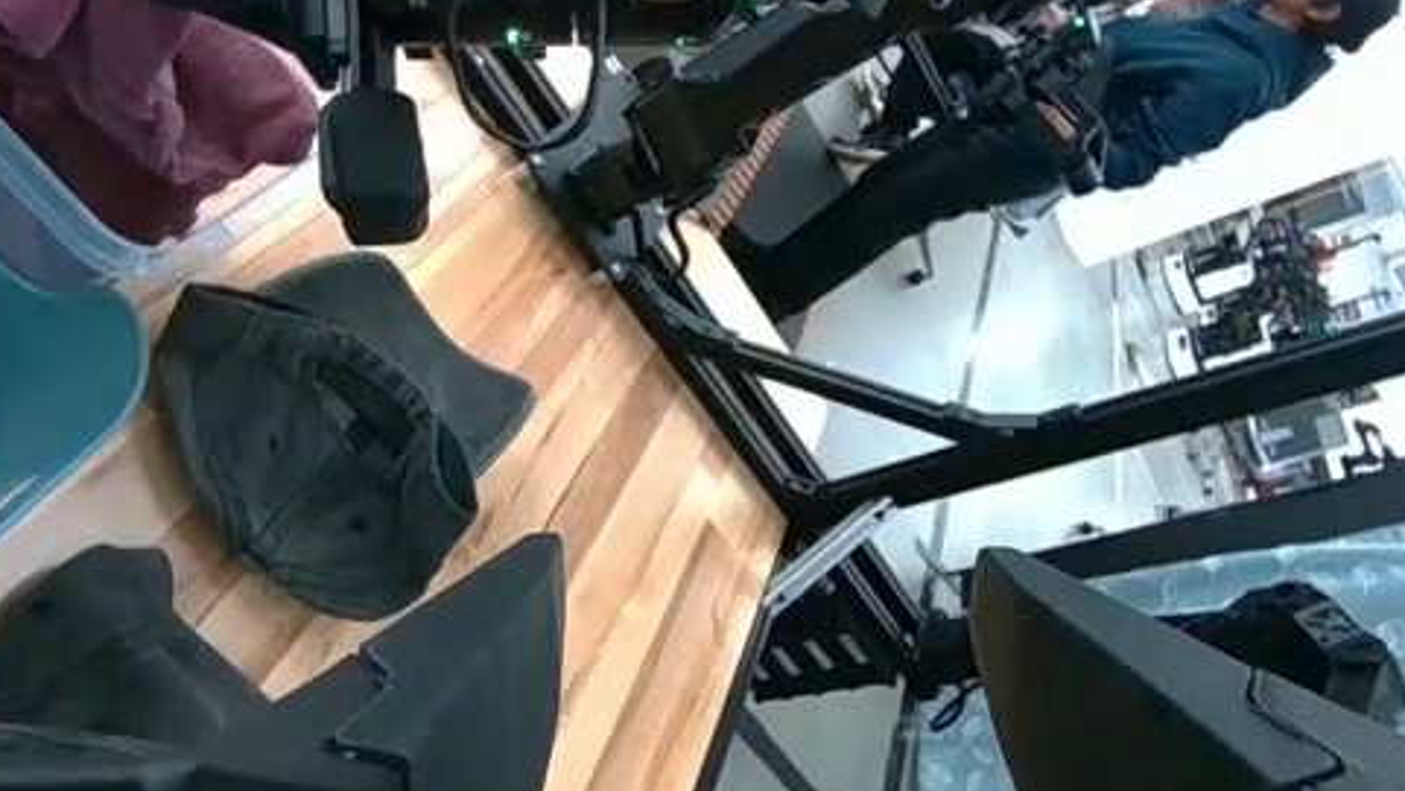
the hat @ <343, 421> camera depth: 56 centimeters
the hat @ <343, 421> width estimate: 18 centimeters
